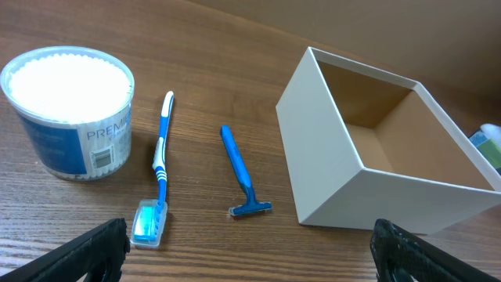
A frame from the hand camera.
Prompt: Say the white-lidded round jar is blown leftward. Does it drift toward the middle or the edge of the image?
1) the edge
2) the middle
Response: 1)

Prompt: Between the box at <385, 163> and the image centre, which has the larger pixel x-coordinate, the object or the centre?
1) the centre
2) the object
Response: 2)

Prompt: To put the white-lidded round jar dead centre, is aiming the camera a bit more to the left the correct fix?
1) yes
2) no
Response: 1)

